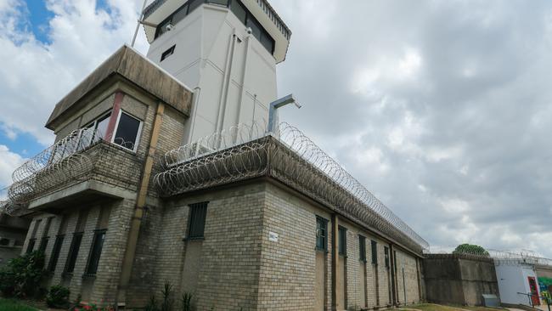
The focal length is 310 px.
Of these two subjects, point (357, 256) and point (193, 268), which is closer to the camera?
point (193, 268)

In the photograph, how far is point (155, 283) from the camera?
8.91 meters

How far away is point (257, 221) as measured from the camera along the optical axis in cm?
747

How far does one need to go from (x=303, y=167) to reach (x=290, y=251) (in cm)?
232

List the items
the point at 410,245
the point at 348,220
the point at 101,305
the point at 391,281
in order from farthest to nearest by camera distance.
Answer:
the point at 410,245, the point at 391,281, the point at 348,220, the point at 101,305

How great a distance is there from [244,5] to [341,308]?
1491 cm

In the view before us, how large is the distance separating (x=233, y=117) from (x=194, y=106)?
237cm

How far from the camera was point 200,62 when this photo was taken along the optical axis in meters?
12.9

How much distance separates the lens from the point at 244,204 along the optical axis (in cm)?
796

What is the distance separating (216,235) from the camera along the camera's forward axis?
8.15 metres

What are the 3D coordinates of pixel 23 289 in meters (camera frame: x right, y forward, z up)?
(-8.02, 9.80, -4.25)

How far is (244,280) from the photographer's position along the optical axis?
7.06 metres

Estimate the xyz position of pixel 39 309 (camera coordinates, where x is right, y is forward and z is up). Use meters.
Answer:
(-5.94, 7.74, -3.87)

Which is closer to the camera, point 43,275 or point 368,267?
point 43,275

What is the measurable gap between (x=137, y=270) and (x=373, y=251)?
10.1 meters

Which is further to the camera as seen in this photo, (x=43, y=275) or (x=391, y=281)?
(x=391, y=281)

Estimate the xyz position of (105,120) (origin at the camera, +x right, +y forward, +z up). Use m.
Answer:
(-5.69, 10.30, 1.18)

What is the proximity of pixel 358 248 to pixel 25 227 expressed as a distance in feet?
55.6

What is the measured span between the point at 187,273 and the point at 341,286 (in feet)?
17.5

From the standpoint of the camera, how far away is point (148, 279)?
8914mm

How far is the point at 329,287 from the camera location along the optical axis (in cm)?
980

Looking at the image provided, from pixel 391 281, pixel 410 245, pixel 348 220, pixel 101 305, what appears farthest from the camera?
pixel 410 245

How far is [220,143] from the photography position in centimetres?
1234
